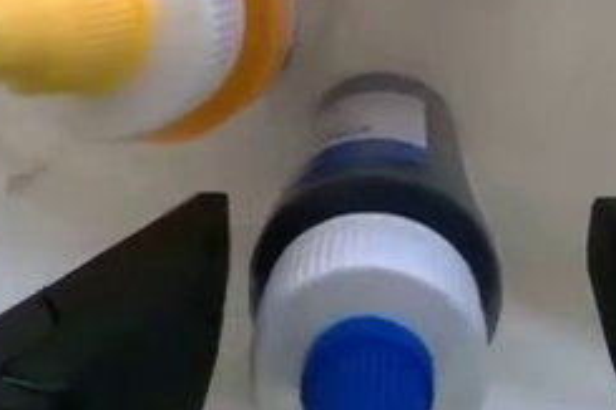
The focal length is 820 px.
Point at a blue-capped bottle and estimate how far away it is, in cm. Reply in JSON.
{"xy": [378, 285], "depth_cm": 8.8}
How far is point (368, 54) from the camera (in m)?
0.18
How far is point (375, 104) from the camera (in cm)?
15.7
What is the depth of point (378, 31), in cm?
18.1
